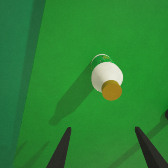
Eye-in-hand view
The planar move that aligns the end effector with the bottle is 0.4 in to the right and 1.6 in up.
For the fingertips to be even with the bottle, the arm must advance 2.6 in.
